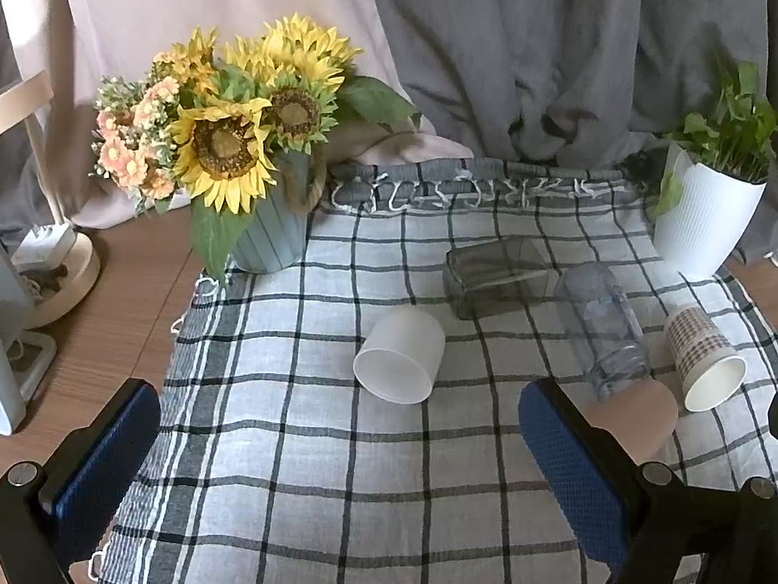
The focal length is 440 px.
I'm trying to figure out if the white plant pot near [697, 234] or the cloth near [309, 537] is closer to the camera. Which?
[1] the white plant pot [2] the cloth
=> 2
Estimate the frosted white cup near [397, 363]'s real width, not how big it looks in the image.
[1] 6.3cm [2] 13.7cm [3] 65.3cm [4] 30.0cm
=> 1
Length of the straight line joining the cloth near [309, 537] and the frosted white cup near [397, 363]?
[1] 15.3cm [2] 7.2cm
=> 1
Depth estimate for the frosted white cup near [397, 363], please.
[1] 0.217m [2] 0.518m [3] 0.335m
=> 3
